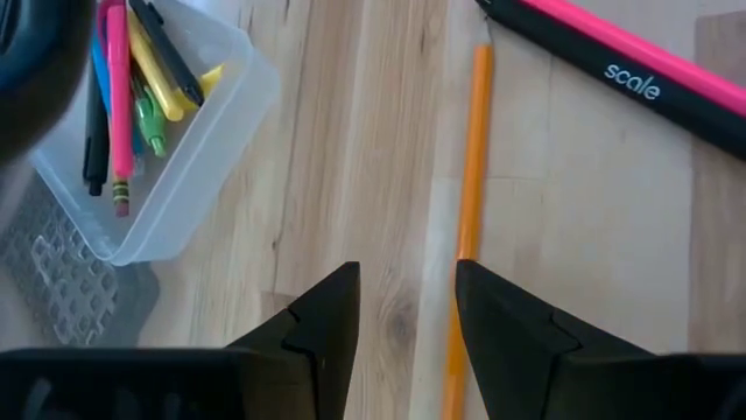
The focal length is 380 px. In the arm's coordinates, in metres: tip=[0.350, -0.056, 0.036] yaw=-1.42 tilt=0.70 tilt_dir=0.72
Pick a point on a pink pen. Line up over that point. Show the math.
Pink pen: at (120, 117)
Where the gripper would land: (448, 285)
Error right in the image ~ -0.179 m
Error up in the image ~ 0.097 m
Image right, in the arm's axes = (cos(yaw), sin(yaw)) = (cos(-1.42), sin(-1.42)) = (0.150, -0.989)
Image up, in the arm's axes = (-sin(yaw), cos(yaw)) = (0.989, 0.150)
Move = error right * image right + error up * image up = -0.179 * (0.150, -0.989) + 0.097 * (0.989, 0.150) = (0.069, 0.192) m
Target = tip + move = (0.350, -0.056) + (0.069, 0.192) = (0.419, 0.136) m
Distance to move = sqrt(0.069**2 + 0.192**2) = 0.204 m
Lined up before the move (within 0.02 m)? 0.204 >= 0.02, so no
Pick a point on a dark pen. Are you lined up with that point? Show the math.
Dark pen: at (97, 124)
Where the gripper would land: (448, 285)
Error right in the image ~ -0.212 m
Error up in the image ~ 0.102 m
Image right, in the arm's axes = (cos(yaw), sin(yaw)) = (cos(-1.42), sin(-1.42)) = (0.150, -0.989)
Image up, in the arm's axes = (-sin(yaw), cos(yaw)) = (0.989, 0.150)
Move = error right * image right + error up * image up = -0.212 * (0.150, -0.989) + 0.102 * (0.989, 0.150) = (0.069, 0.225) m
Target = tip + move = (0.350, -0.056) + (0.069, 0.225) = (0.419, 0.169) m
Distance to move = sqrt(0.069**2 + 0.225**2) = 0.235 m
Lined up (within 0.02 m)? 0.235 >= 0.02, so no
